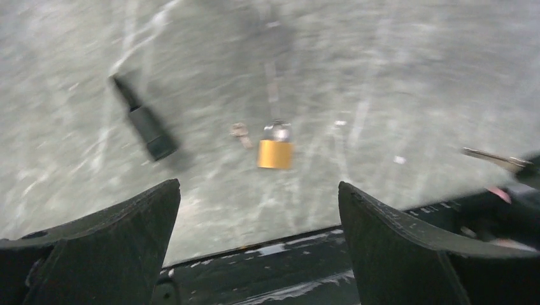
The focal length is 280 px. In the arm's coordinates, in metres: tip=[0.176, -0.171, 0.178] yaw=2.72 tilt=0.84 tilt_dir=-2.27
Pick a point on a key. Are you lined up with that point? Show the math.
Key: at (239, 129)
Going straight down, the gripper lands at: (219, 156)
Gap right in the picture ≈ 0.022 m
Gap up in the picture ≈ 0.031 m
Picture right, in the arm's axes = (cos(yaw), sin(yaw)) = (cos(2.72), sin(2.72)) = (-0.912, 0.409)
Picture up, in the arm's axes = (-sin(yaw), cos(yaw)) = (-0.409, -0.912)
Move = gap right × picture right + gap up × picture up = 0.022 × (-0.912, 0.409) + 0.031 × (-0.409, -0.912) = (-0.033, -0.019) m
Target = tip + move = (0.176, -0.171) + (-0.033, -0.019) = (0.143, -0.190) m
Distance to move = √((-0.033)² + (-0.019)²) = 0.038 m
Lined up (within 0.02 m)? 0.038 ≥ 0.02, so no
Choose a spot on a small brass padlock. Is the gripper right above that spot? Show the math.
Small brass padlock: at (274, 145)
Going straight down, the gripper lands at: (219, 156)
Gap right in the picture ≈ 0.061 m
Gap up in the picture ≈ 0.013 m
Picture right, in the arm's axes = (cos(yaw), sin(yaw)) = (cos(2.72), sin(2.72)) = (-0.912, 0.409)
Picture up, in the arm's axes = (-sin(yaw), cos(yaw)) = (-0.409, -0.912)
Move = gap right × picture right + gap up × picture up = 0.061 × (-0.912, 0.409) + 0.013 × (-0.409, -0.912) = (-0.061, 0.013) m
Target = tip + move = (0.176, -0.171) + (-0.061, 0.013) = (0.115, -0.158) m
Distance to move = √((-0.061)² + 0.013²) = 0.062 m
Lined up (within 0.02 m)? 0.062 ≥ 0.02, so no
